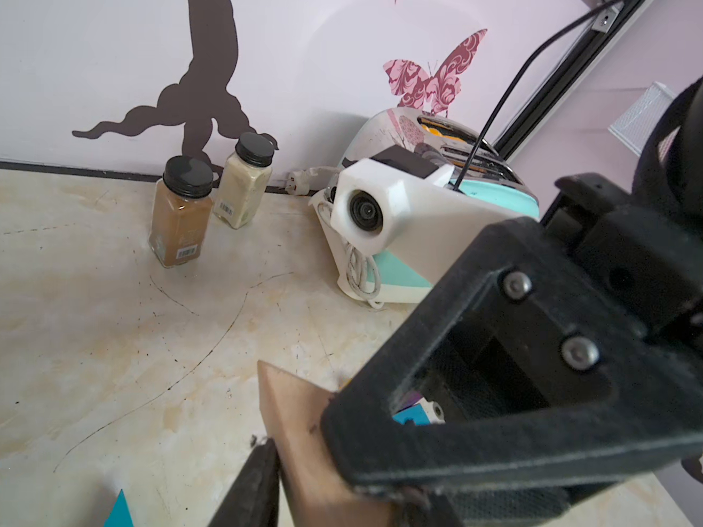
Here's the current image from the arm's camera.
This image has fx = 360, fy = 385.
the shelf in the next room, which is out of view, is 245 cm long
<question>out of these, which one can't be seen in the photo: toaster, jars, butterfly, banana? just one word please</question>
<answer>banana</answer>
<question>I want to know how far the spot at pixel (480, 65) is from the camera. Give it in mm. A rough figure will do. Spell it out.</question>
<answer>six hundred seven millimetres</answer>
<question>closer one? the spot at pixel (587, 245) / the bare wooden block seen at (302, 416)</question>
<answer>the bare wooden block seen at (302, 416)</answer>
<question>Of the spot at pixel (420, 319) and the spot at pixel (157, 151), which is a longer way from the camera?</question>
<answer>the spot at pixel (157, 151)</answer>
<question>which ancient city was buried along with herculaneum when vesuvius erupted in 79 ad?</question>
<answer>Pompeii was buried along with Herculaneum in that eruption.</answer>
<question>I want to know how far the spot at pixel (345, 438) is from the camera. Give it in mm. A rough figure will do. Spell it out.</question>
<answer>seventy-three millimetres</answer>
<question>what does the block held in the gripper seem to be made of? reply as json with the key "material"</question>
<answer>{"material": "wood"}</answer>
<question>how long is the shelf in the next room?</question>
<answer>The shelf in the next room is 245 cm long.</answer>
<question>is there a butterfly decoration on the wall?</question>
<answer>Yes, there's a pink and red butterfly on the wall.</answer>
